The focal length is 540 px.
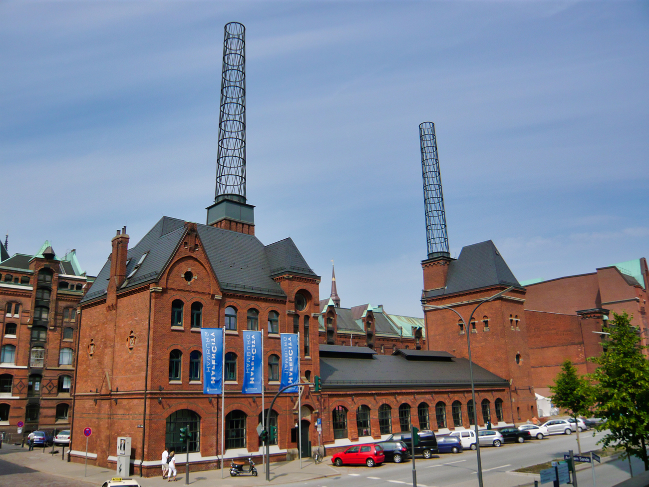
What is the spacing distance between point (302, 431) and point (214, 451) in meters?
7.33

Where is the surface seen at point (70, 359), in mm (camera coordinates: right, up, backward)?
(-30942, -14150, -65750)

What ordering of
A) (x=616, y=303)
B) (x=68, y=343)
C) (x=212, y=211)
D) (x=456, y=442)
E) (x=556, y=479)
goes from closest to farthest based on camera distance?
(x=556, y=479)
(x=456, y=442)
(x=212, y=211)
(x=68, y=343)
(x=616, y=303)

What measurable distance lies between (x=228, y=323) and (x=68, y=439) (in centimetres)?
2238

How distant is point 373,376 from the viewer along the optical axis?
46.5m

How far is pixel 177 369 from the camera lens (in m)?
35.1

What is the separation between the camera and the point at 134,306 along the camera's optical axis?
120 feet

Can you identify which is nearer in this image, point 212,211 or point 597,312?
point 212,211

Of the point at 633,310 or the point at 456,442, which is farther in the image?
the point at 633,310

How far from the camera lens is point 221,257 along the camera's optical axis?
135 feet

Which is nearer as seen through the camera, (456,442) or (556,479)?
(556,479)

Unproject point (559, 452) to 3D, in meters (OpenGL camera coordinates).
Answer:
(16.46, -14.62, -37.88)

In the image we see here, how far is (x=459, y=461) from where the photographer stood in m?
36.2

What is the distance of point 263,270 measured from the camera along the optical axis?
43.3 metres

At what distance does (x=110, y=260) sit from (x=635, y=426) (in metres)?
38.3

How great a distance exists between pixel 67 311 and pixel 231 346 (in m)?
38.7

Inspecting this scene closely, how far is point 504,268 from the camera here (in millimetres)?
62656

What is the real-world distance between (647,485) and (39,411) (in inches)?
2531

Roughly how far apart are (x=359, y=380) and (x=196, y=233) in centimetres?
1830

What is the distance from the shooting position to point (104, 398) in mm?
37688

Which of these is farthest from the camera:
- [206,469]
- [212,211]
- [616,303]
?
[616,303]

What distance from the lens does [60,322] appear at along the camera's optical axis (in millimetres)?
65938

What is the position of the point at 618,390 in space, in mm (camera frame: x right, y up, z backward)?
(12944, -6466, -23812)
